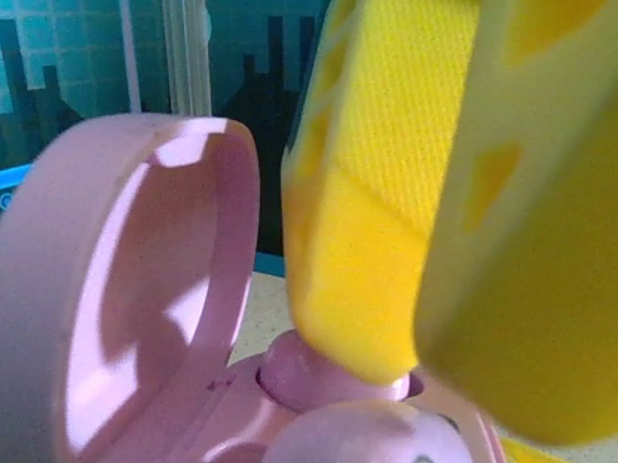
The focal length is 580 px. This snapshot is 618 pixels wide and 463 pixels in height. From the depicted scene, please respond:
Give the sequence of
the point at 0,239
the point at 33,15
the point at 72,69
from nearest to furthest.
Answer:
the point at 0,239 → the point at 33,15 → the point at 72,69

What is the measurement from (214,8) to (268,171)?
210mm

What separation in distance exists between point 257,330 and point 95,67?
34.6 cm

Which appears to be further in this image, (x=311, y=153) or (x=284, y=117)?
(x=284, y=117)

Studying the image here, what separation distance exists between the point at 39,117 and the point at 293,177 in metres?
0.603

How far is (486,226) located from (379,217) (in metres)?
0.034

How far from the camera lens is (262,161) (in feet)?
2.495

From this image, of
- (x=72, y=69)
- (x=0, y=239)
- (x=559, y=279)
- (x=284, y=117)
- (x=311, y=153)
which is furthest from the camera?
(x=284, y=117)

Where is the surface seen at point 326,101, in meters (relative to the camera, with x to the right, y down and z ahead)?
(0.003, -0.018, 0.083)

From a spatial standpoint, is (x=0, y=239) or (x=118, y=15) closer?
(x=0, y=239)

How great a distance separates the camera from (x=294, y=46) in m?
0.689

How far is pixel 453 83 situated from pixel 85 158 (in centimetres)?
4.6

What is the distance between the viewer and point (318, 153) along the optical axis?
3.16 inches

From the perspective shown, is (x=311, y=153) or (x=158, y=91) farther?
(x=158, y=91)

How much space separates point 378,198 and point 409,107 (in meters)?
0.013

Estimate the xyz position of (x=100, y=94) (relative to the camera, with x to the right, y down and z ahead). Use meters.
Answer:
(-0.237, -0.156, 0.671)

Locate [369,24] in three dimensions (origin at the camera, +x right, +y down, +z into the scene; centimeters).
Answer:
(0.8, -2.6, 7.4)

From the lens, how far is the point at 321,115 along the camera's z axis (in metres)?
0.083

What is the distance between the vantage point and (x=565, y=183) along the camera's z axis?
0.032 m

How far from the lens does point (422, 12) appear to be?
7.7 cm

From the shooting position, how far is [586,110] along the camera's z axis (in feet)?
0.102

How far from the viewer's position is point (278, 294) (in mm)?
670

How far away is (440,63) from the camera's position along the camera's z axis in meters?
0.076
